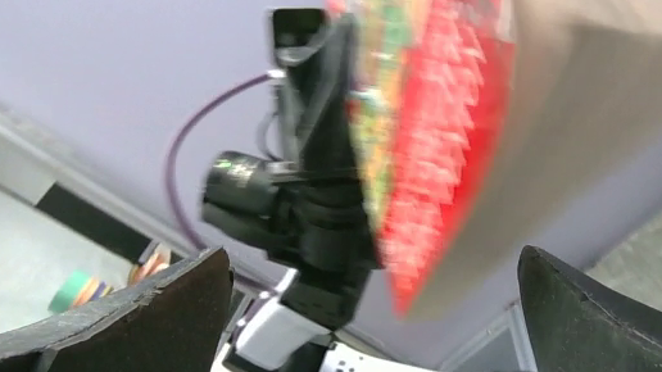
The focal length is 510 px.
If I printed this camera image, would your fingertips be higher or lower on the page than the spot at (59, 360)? higher
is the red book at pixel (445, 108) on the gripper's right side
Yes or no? yes
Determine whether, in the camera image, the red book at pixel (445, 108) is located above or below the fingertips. above
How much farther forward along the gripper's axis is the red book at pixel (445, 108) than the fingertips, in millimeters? 7 mm
